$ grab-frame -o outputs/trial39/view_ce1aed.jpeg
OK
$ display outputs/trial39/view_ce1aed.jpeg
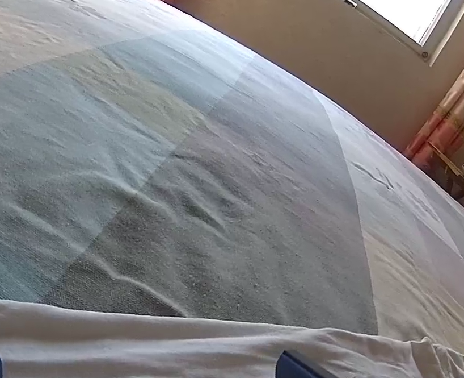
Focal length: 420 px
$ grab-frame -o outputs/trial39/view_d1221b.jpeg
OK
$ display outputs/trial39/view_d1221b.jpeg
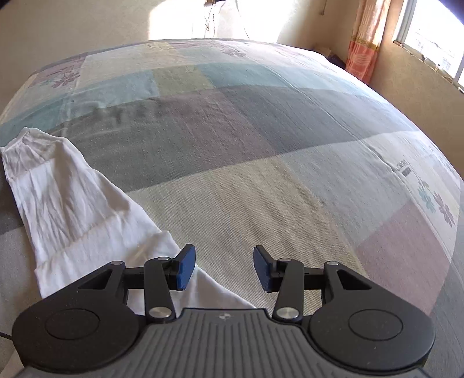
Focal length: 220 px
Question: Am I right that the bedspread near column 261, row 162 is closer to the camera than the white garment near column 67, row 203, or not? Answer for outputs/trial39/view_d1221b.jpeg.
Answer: no

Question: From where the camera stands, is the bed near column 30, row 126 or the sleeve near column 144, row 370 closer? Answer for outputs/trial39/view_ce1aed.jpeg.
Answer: the sleeve

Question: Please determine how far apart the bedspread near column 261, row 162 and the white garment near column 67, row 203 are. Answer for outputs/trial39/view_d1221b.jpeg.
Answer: 263 millimetres

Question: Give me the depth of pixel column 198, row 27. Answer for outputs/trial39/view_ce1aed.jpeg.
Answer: 1220 millimetres

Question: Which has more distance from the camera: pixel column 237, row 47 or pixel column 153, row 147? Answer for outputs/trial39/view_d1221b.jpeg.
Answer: pixel column 237, row 47

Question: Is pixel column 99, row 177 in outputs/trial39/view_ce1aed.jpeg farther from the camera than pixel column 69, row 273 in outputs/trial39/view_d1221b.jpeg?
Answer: yes

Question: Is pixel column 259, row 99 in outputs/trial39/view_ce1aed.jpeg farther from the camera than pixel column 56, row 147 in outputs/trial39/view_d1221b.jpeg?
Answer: yes

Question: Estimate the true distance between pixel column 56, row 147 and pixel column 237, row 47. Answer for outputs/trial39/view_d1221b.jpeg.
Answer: 816 millimetres

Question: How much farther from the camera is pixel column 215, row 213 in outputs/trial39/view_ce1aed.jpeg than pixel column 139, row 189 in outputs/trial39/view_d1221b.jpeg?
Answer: 110 millimetres

